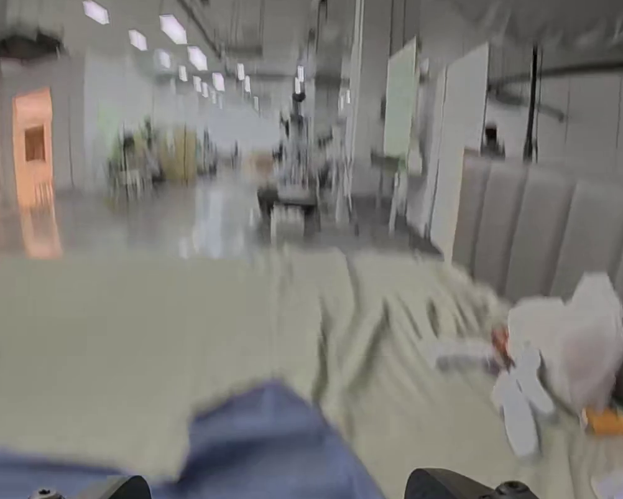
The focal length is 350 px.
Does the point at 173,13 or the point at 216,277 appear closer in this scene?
the point at 216,277

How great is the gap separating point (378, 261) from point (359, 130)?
199.25 inches

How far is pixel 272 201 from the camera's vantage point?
4037mm

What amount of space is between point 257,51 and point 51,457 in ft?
25.946

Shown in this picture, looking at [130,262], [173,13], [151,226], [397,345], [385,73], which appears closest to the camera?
[397,345]

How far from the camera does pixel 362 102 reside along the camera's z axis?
18.327 ft

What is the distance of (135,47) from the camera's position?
238.92 inches

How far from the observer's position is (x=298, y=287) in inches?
31.90

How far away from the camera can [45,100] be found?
5.430m

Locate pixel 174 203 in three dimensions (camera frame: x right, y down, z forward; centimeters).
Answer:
(-206.6, -75.1, 514.0)

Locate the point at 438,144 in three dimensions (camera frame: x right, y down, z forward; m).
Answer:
(1.252, -1.073, 3.341)

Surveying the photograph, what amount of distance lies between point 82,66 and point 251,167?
4070 mm

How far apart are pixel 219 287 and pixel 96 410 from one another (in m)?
0.439

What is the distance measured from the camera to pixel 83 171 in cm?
591.4

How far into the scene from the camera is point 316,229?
3.848 m

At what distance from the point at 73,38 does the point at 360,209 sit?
270.91 inches

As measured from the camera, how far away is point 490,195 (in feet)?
2.947

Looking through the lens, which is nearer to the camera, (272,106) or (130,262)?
(130,262)

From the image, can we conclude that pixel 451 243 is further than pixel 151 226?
No

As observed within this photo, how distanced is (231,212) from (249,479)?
4.466 meters

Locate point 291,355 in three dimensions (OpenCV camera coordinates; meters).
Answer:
(-0.031, 0.165, 0.533)

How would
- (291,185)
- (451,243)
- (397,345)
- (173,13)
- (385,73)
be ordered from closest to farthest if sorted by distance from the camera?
(397,345)
(451,243)
(291,185)
(385,73)
(173,13)

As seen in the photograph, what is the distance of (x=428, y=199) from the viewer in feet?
11.850
